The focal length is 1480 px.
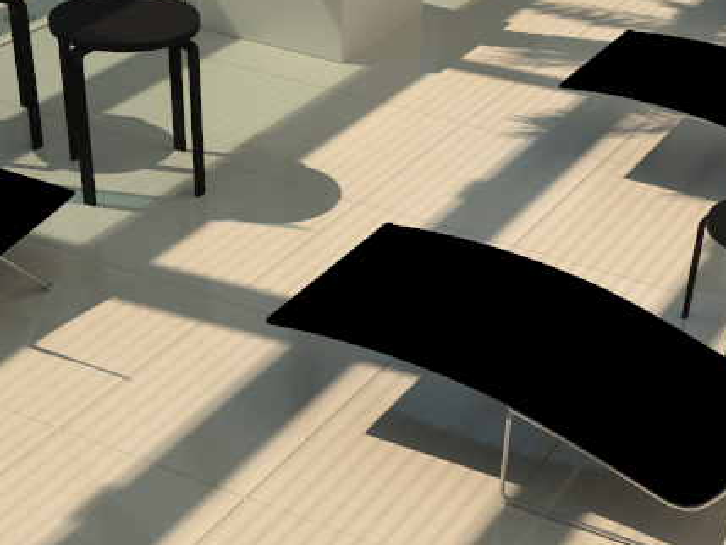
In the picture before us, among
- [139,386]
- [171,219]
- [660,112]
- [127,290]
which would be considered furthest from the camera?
[660,112]

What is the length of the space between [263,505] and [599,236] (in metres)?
2.60

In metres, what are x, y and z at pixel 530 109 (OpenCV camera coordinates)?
(0.92, -0.86, 8.38)

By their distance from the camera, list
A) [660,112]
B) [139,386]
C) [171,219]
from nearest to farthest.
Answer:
[139,386], [171,219], [660,112]

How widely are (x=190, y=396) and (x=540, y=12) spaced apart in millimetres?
4833

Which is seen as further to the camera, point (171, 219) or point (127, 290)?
point (171, 219)

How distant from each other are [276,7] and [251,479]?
4.26m

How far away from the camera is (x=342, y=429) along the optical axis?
5.59 m

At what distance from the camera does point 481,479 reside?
5.33 meters

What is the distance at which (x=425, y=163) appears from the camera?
772 centimetres

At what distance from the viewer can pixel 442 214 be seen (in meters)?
7.22

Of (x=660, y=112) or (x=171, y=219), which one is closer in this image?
(x=171, y=219)

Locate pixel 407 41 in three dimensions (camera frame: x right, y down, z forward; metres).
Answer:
(0.27, -1.33, 9.21)

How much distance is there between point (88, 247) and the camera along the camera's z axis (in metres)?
6.81

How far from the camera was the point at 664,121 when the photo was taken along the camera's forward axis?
27.2ft

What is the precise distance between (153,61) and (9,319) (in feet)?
9.50

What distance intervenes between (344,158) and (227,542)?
315 cm

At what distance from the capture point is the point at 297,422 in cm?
563

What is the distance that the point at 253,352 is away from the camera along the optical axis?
6061mm

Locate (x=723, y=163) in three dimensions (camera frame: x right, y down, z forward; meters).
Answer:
(1.87, -0.55, 7.84)

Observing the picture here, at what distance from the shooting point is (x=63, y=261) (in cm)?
669

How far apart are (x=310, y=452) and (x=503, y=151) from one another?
2887mm
